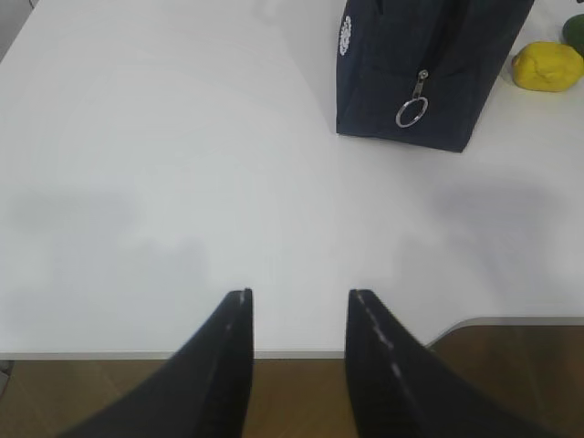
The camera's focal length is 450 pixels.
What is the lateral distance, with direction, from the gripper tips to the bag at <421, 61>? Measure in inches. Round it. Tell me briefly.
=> Roughly 3 inches to the right.
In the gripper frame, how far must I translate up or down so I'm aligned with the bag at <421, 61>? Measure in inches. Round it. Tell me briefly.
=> Offset is 2 inches up.
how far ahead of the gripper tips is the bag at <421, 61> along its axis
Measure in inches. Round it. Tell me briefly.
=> Estimated 7 inches.
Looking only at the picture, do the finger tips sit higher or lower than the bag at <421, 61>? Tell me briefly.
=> The finger tips are lower in the picture.
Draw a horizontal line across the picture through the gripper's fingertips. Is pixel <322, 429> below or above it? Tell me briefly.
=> In the picture, pixel <322, 429> is below the gripper's fingertips.
